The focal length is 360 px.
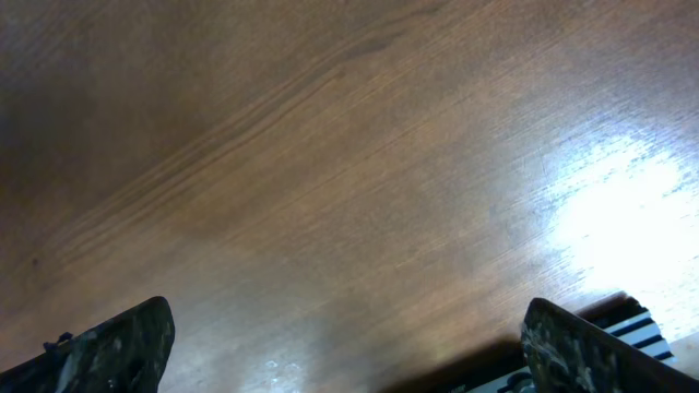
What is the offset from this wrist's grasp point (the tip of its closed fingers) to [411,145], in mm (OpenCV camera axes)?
(58, -79, 225)

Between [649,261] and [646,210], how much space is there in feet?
0.16

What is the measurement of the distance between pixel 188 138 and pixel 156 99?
0.152 feet

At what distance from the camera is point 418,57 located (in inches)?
11.82

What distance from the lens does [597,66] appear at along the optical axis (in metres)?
0.28

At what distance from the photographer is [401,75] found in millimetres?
306

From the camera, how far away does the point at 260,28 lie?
1.020 ft

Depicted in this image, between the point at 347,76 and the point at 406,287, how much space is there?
0.21 m

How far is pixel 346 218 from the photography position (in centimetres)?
34.4

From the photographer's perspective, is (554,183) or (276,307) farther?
(276,307)

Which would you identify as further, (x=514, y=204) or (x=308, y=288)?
(x=308, y=288)

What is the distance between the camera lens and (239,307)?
38.5 centimetres

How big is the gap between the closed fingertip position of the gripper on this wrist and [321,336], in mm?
312

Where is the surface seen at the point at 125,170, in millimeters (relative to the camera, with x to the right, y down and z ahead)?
(-228, -25, 362)

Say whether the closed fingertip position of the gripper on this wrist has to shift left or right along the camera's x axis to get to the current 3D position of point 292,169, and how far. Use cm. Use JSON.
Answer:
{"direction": "left", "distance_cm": 5.2}

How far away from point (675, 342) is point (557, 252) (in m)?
0.15

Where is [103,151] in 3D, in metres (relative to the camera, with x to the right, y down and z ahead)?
(-0.249, -0.045, 0.360)

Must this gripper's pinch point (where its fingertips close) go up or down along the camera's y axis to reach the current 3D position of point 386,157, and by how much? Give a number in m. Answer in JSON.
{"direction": "up", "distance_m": 0.069}

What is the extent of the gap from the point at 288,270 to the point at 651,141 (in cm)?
34.6

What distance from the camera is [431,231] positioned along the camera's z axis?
337 millimetres

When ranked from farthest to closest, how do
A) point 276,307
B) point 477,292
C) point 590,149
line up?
point 276,307
point 477,292
point 590,149

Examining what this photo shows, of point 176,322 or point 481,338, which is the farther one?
point 176,322

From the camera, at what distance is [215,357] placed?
40.7 centimetres

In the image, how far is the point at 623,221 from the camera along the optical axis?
31.3cm

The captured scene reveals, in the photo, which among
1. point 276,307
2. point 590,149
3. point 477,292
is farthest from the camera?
point 276,307

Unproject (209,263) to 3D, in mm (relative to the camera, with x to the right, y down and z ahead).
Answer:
(-146, 73, 377)

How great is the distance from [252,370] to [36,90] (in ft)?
1.22
